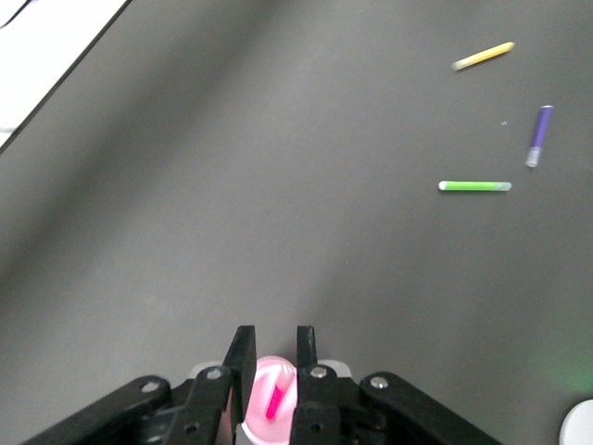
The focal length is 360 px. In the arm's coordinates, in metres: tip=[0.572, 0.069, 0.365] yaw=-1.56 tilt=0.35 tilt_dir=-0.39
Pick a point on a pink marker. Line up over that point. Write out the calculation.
Pink marker: at (284, 377)
Going straight down, the gripper lands at: (258, 327)
Error right in the image ~ 0.032 m
Error up in the image ~ -0.060 m
Image right, in the arm's axes = (cos(yaw), sin(yaw)) = (cos(-1.56), sin(-1.56)) = (0.011, -1.000)
Image up, in the arm's axes = (-sin(yaw), cos(yaw)) = (1.000, 0.011)
Move = error right * image right + error up * image up = 0.032 * (0.011, -1.000) + (-0.060) * (1.000, 0.011) = (-0.060, -0.033) m
Target = tip + move = (0.572, 0.069) + (-0.060, -0.033) = (0.512, 0.036) m
Distance to move = sqrt((-0.060)**2 + (-0.033)**2) = 0.068 m
Lined up to begin with (within 0.02 m)? 0.068 >= 0.02, so no
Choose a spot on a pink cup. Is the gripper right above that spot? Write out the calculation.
Pink cup: at (264, 431)
Going straight down, the gripper lands at: (258, 327)
Error right in the image ~ 0.007 m
Error up in the image ~ -0.120 m
Image right, in the arm's axes = (cos(yaw), sin(yaw)) = (cos(-1.56), sin(-1.56)) = (0.011, -1.000)
Image up, in the arm's axes = (-sin(yaw), cos(yaw)) = (1.000, 0.011)
Move = error right * image right + error up * image up = 0.007 * (0.011, -1.000) + (-0.120) * (1.000, 0.011) = (-0.120, -0.008) m
Target = tip + move = (0.572, 0.069) + (-0.120, -0.008) = (0.452, 0.061) m
Distance to move = sqrt((-0.120)**2 + (-0.008)**2) = 0.120 m
Lined up (within 0.02 m)? 0.120 >= 0.02, so no
